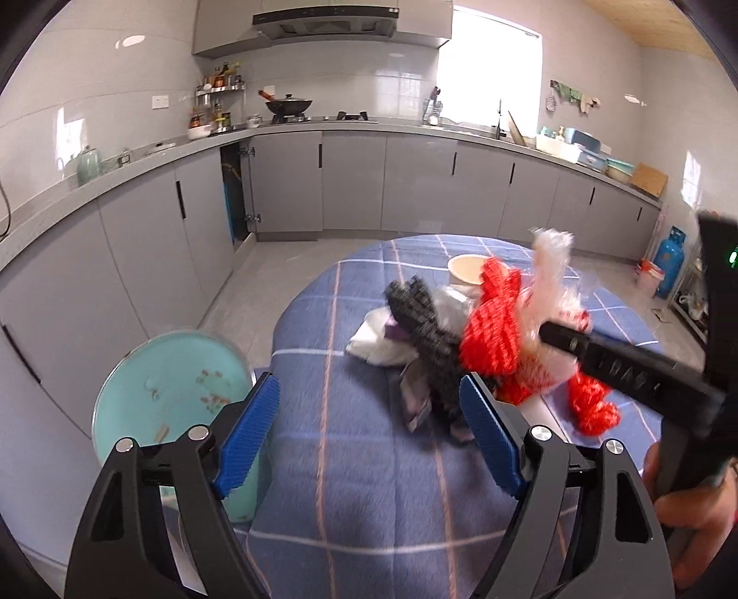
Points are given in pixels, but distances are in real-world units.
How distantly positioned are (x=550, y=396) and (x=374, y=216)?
66.52 inches

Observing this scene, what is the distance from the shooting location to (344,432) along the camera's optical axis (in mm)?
209

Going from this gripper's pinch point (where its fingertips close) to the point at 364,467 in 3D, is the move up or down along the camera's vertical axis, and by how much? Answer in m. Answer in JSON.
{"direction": "down", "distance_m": 0.087}

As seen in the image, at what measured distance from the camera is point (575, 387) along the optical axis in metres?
0.221

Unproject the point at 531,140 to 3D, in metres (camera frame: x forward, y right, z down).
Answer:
(1.793, 1.340, -1.351)

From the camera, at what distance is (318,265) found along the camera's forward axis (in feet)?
5.358

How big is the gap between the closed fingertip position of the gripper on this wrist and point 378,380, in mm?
132

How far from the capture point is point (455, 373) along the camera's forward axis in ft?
0.611

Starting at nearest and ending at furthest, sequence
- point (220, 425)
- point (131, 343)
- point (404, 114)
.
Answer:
point (220, 425) < point (131, 343) < point (404, 114)

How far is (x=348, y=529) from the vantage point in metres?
0.147

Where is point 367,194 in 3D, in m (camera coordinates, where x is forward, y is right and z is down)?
(1.694, -0.012, -0.679)

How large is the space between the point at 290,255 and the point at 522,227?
1650mm

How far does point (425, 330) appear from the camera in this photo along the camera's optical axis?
0.685 ft

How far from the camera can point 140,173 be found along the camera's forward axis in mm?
558

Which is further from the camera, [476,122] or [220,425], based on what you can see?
[476,122]

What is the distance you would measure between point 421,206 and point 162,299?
1.546m

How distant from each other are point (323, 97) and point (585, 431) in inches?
91.67

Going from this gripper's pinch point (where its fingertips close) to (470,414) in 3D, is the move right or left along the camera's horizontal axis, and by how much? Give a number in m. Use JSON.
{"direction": "right", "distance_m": 0.039}

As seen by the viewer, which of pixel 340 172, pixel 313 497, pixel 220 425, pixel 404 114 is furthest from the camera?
pixel 404 114

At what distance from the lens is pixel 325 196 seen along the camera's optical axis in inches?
66.47

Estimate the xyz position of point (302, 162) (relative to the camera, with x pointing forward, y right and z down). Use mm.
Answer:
(1533, -403, -847)

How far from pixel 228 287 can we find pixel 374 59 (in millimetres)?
1926

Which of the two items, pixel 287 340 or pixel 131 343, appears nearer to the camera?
pixel 287 340

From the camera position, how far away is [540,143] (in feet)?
5.537

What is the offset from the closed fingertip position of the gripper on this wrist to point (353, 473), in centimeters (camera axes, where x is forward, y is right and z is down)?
(5.0, -1.1, 9.0)

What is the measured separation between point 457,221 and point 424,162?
0.468 meters

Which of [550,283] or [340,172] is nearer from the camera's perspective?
[550,283]
